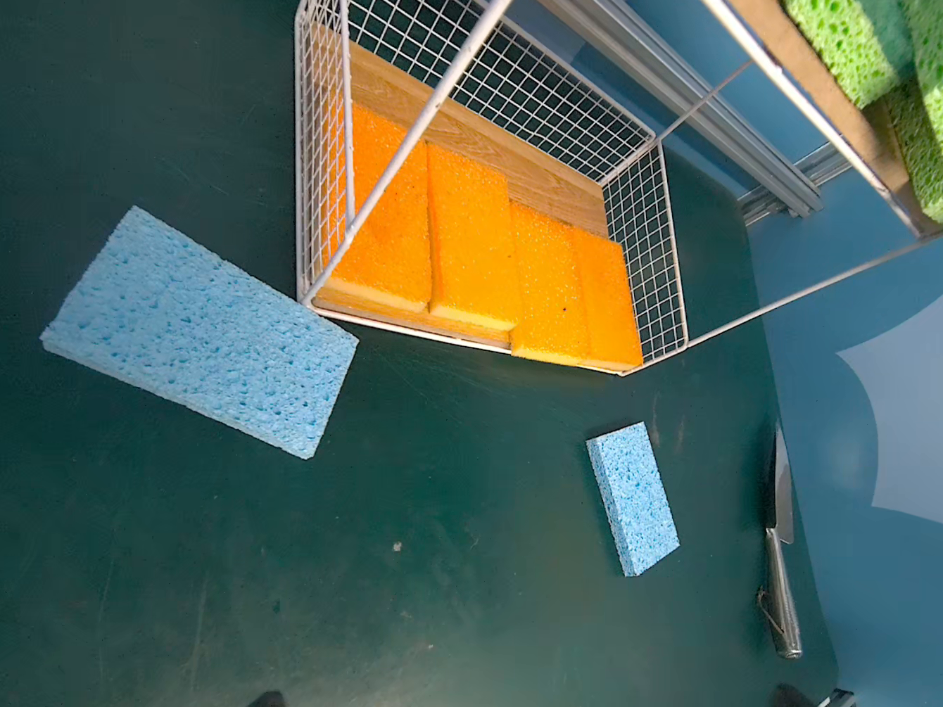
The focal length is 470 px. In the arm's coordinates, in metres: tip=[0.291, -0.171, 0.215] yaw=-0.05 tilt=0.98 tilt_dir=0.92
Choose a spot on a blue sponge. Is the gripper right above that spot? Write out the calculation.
Blue sponge: pixel (169, 320)
Going straight down, the gripper lands at: (278, 618)
Error right in the picture: about -0.070 m
Error up in the picture: about 0.130 m
Picture right, in the arm's axes = (cos(yaw), sin(yaw)) = (cos(-0.05), sin(-0.05)) = (0.999, -0.050)
Picture up, in the arm's axes = (-sin(yaw), cos(yaw)) = (0.050, 0.999)
Move = error right * picture right + error up * picture up = -0.070 * (0.999, -0.050) + 0.130 * (0.050, 0.999) = (-0.063, 0.133) m
Target = tip + move = (0.291, -0.171) + (-0.063, 0.133) = (0.228, -0.038) m
Length of the move = sqrt((-0.063)^2 + 0.133^2) = 0.147 m
Lined up (within 0.02 m)? 0.147 >= 0.02, so no
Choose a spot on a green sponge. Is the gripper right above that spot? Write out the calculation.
Green sponge: pixel (844, 13)
Going straight down, the gripper lands at: (278, 618)
Error right in the picture: about 0.076 m
Error up in the picture: about 0.177 m
Picture right, in the arm's axes = (cos(yaw), sin(yaw)) = (cos(-0.05), sin(-0.05)) = (0.999, -0.050)
Picture up, in the arm's axes = (-sin(yaw), cos(yaw)) = (0.050, 0.999)
Move = error right * picture right + error up * picture up = 0.076 * (0.999, -0.050) + 0.177 * (0.050, 0.999) = (0.085, 0.173) m
Target = tip + move = (0.291, -0.171) + (0.085, 0.173) = (0.376, 0.002) m
Length of the move = sqrt(0.085^2 + 0.173^2) = 0.193 m
Lined up (within 0.02 m)? 0.193 >= 0.02, so no
